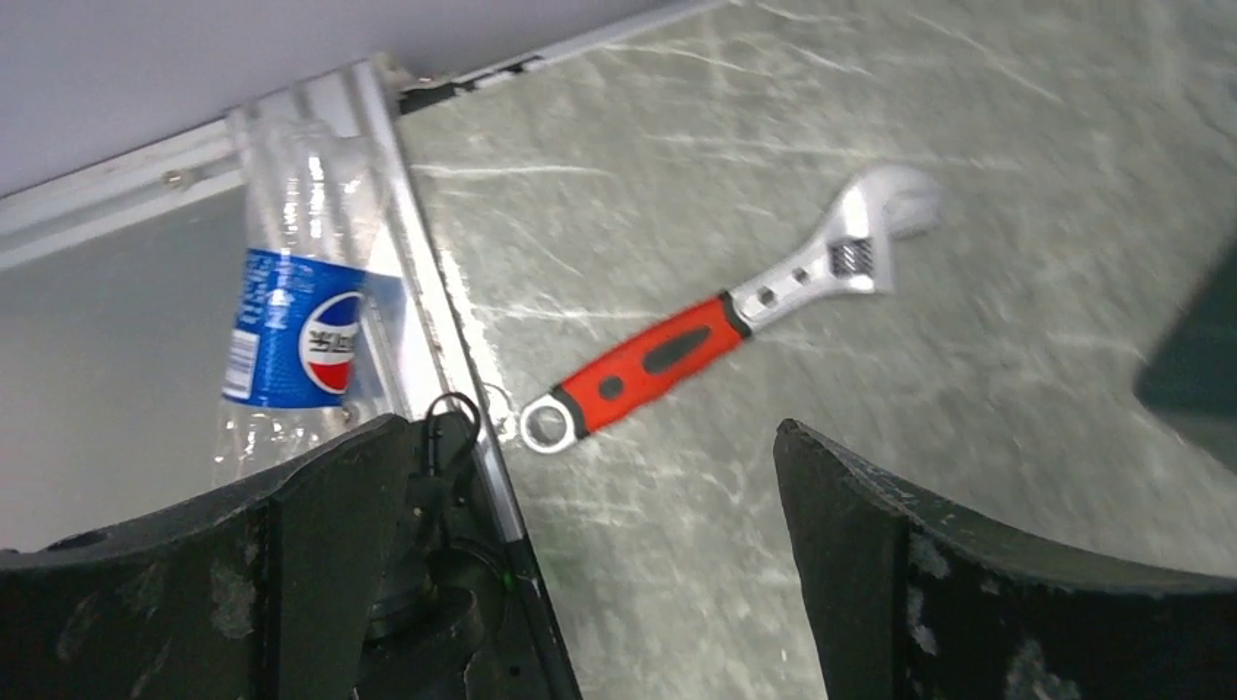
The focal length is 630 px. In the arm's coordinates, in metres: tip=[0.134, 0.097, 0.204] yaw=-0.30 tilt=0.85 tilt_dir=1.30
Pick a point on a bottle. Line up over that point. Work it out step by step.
Bottle: pixel (315, 203)
Spot straight below the gripper: (617, 374)
Error right in the picture: about -0.148 m
Error up in the picture: about 0.084 m
Picture right, in the arm's axes = (cos(yaw), sin(yaw)) = (cos(-0.30), sin(-0.30)) = (0.955, -0.296)
Picture up, in the arm's axes = (-sin(yaw), cos(yaw)) = (0.296, 0.955)
Move = error right * picture right + error up * picture up = -0.148 * (0.955, -0.296) + 0.084 * (0.296, 0.955) = (-0.116, 0.124) m
Goal = tip + move = (0.134, 0.097) + (-0.116, 0.124) = (0.018, 0.221) m
Distance to move = sqrt((-0.116)^2 + 0.124^2) = 0.170 m
Already lined up (within 0.02 m)? 0.170 >= 0.02, so no
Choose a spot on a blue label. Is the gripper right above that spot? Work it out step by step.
Blue label: pixel (293, 334)
Spot straight below the gripper: (617, 374)
Error right in the picture: about -0.152 m
Error up in the picture: about 0.019 m
Picture right, in the arm's axes = (cos(yaw), sin(yaw)) = (cos(-0.30), sin(-0.30)) = (0.955, -0.296)
Picture up, in the arm's axes = (-sin(yaw), cos(yaw)) = (0.296, 0.955)
Move = error right * picture right + error up * picture up = -0.152 * (0.955, -0.296) + 0.019 * (0.296, 0.955) = (-0.140, 0.063) m
Goal = tip + move = (0.134, 0.097) + (-0.140, 0.063) = (-0.006, 0.160) m
Distance to move = sqrt((-0.140)^2 + 0.063^2) = 0.154 m
Lined up (within 0.02 m)? 0.154 >= 0.02, so no
